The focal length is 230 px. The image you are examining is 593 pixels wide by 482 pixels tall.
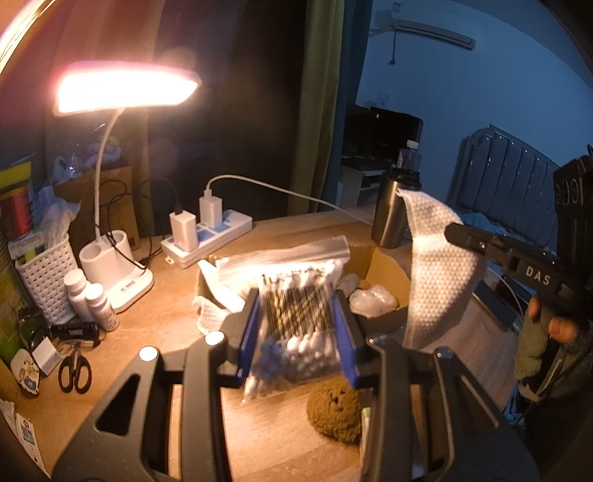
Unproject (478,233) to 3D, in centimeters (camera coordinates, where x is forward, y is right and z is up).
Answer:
(14.0, 15.0, 0.5)

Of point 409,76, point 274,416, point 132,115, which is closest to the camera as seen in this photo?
point 274,416

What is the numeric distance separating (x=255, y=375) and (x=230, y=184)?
812 millimetres

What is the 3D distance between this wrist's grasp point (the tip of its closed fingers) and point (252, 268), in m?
0.030

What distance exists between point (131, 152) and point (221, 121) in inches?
16.16

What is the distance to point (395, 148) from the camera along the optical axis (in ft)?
5.110

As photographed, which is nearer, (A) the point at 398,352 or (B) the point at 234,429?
(A) the point at 398,352

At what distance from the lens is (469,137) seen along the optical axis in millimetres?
1387

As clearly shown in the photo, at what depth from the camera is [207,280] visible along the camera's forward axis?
0.824 ft

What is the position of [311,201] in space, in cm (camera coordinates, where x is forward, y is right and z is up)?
(108.4, 8.0, 18.3)

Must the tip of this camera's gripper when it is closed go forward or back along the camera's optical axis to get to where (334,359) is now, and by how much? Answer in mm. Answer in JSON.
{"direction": "back", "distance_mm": 24}

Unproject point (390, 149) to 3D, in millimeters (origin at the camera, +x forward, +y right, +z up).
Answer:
(1580, 760, 712)

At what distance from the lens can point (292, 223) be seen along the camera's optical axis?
1.732 ft

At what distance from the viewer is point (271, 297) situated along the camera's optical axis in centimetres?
11.7

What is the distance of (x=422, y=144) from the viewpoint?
166.8 centimetres

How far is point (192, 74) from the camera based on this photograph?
0.552ft

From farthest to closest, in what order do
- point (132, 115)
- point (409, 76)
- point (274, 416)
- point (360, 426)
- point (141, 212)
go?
point (409, 76) → point (141, 212) → point (132, 115) → point (274, 416) → point (360, 426)

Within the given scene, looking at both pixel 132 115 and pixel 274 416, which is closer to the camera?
pixel 274 416

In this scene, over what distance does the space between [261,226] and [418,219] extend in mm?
377

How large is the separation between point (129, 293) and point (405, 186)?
0.503 m

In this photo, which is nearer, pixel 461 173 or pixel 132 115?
pixel 132 115

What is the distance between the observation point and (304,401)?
0.192m

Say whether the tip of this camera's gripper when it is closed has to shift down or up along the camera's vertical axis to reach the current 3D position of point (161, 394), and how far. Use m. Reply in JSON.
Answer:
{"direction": "down", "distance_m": 0.018}

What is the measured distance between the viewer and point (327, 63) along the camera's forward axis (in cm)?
72.8

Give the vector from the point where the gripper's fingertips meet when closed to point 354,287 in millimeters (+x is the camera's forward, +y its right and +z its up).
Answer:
(170, 83, -31)

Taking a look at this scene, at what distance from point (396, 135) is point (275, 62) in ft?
3.915

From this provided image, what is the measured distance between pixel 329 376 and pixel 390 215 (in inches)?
15.35
